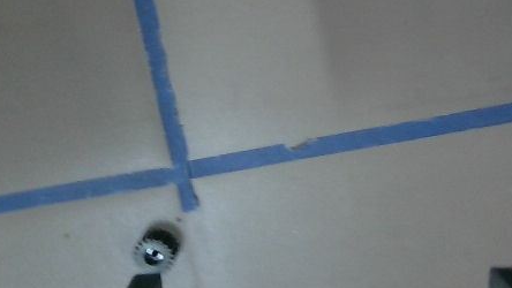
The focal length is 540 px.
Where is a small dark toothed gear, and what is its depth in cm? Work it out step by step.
Pixel: (156, 251)
Opposite edges: (143, 237), (171, 265)
Size in the image = sqrt((171 - 143)^2 + (265 - 237)^2) = 40 px
Actual size: about 2.2 cm
Depth = focal length * actual size / size in the image = 540 * 2.2 / 40 = 29.7 cm
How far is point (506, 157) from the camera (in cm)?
27.1
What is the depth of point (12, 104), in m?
0.277
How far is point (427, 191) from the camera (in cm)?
27.7
